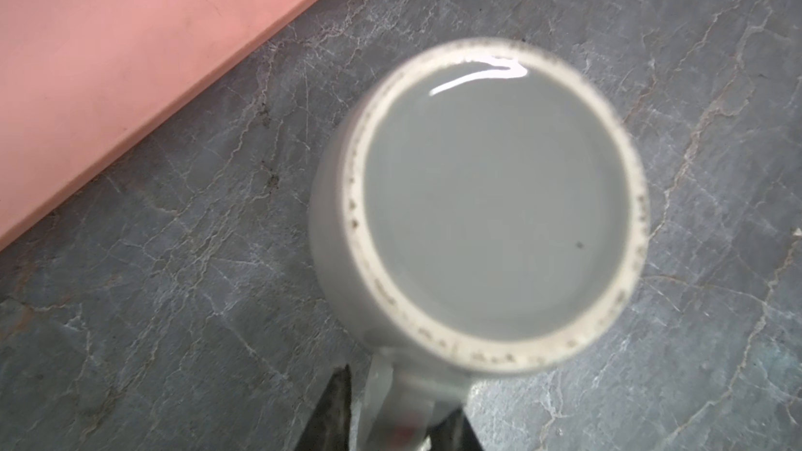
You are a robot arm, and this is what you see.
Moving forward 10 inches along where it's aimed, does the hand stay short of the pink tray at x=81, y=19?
no
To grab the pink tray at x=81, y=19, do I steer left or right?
left
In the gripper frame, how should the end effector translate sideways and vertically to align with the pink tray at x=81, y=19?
5.7 inches left, 3.6 inches up
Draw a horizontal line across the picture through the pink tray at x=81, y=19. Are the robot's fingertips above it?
no
